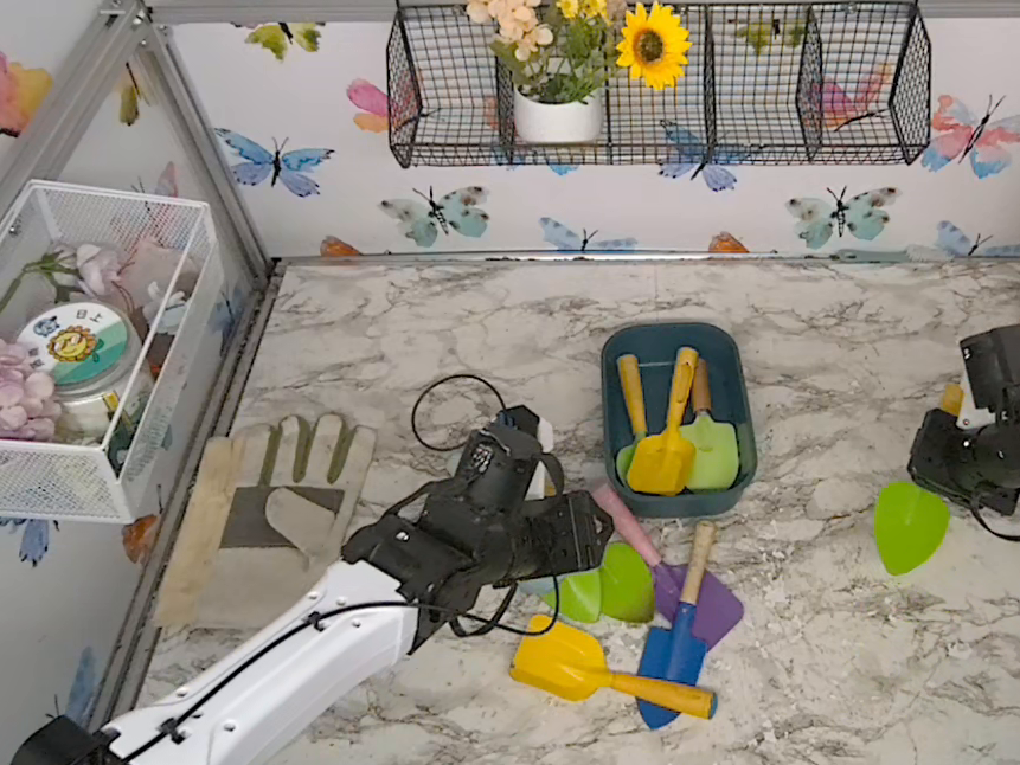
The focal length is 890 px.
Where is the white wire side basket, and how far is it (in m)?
(63, 370), 0.654 m
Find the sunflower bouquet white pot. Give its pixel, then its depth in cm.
(558, 37), 87.9 cm
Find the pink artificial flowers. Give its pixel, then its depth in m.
(20, 405), 0.612 m
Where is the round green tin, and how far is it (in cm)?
(83, 347), 66.7 cm
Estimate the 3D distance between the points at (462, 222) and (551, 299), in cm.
17.2
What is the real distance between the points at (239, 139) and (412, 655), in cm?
78.6
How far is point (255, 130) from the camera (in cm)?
110.8
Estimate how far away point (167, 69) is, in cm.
100.2
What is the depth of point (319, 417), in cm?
105.0
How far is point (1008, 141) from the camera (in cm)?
112.8
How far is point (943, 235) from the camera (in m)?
1.242
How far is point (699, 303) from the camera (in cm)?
119.5
